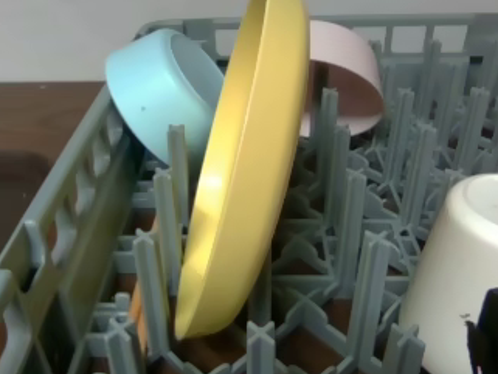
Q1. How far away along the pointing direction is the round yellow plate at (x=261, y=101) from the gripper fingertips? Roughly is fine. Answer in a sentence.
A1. The forward distance from the fingertips along the gripper's axis to the round yellow plate at (x=261, y=101) is 9 centimeters.

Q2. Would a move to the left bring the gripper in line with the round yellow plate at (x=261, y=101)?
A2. No.

